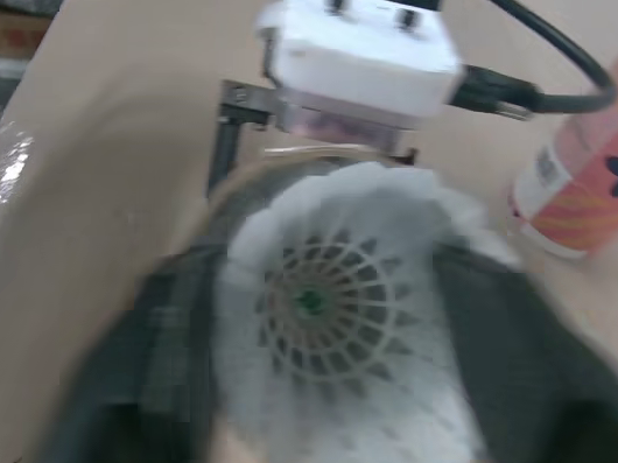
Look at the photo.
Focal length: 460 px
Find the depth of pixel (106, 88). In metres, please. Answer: It's 0.298 metres away.
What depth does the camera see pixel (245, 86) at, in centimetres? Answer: Close to 17.3 centimetres.
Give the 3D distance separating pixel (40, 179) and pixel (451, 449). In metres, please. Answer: My estimate is 0.252 metres.
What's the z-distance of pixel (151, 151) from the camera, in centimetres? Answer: Estimated at 27.4 centimetres.
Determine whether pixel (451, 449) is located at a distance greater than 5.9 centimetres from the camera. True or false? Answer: true
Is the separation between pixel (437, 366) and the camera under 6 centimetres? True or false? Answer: false
